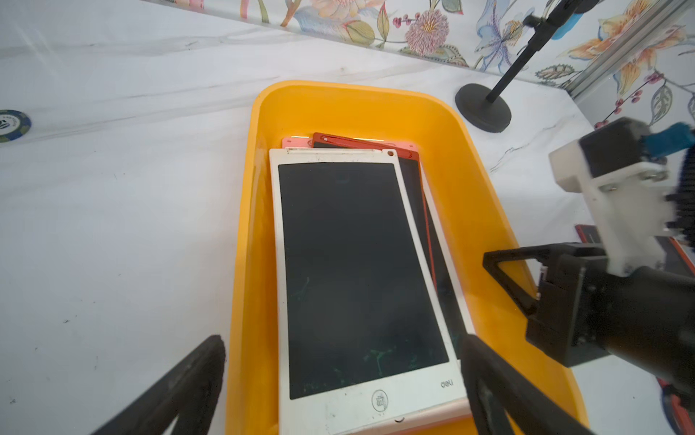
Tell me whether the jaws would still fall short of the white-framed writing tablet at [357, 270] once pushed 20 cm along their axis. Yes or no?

no

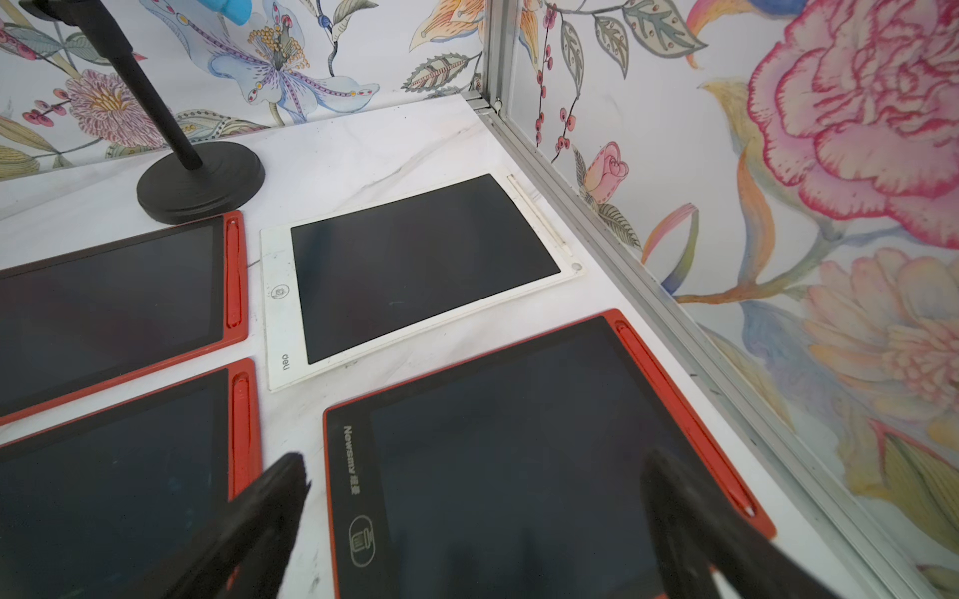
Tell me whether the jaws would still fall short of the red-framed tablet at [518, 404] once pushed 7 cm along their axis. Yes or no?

yes

